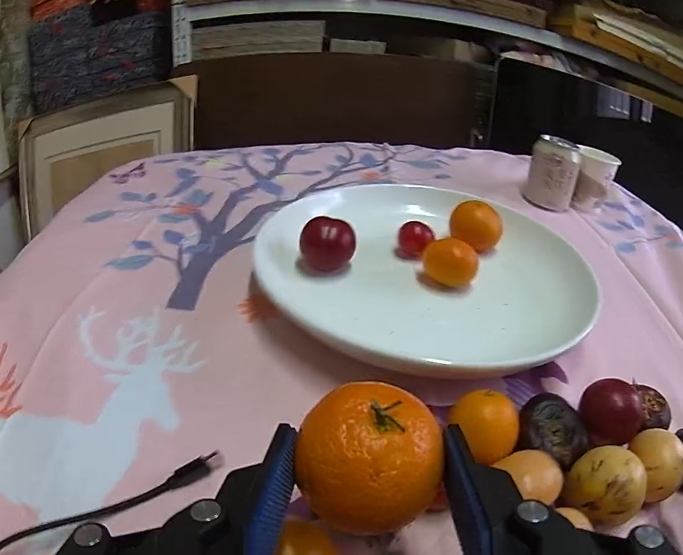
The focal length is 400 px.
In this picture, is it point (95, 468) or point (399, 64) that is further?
point (399, 64)

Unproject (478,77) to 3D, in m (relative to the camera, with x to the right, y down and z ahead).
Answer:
(0.398, -0.624, 1.071)

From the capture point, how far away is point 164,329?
25.5 centimetres

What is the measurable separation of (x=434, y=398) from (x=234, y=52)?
3.925ft

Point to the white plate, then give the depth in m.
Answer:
(439, 331), 0.249 m

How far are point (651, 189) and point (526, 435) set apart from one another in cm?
145.8

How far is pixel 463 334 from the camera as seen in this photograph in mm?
248

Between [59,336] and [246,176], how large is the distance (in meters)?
0.324

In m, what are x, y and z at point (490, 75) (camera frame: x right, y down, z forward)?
(0.434, -0.633, 1.063)

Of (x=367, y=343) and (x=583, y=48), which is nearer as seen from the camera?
(x=367, y=343)

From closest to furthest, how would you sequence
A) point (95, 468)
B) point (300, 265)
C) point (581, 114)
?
point (95, 468)
point (300, 265)
point (581, 114)

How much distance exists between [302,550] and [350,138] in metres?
1.149

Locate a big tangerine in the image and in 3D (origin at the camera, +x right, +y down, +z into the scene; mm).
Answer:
(370, 455), at (7, 44, 93)

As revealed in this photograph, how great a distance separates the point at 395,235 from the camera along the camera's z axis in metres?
0.357

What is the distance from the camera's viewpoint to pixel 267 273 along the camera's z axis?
0.255 m

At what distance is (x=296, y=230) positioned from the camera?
330mm

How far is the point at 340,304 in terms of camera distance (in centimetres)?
27.1

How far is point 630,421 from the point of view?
0.536 feet

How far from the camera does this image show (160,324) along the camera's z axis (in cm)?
25.8

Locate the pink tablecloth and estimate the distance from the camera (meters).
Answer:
(79, 324), 0.246 meters
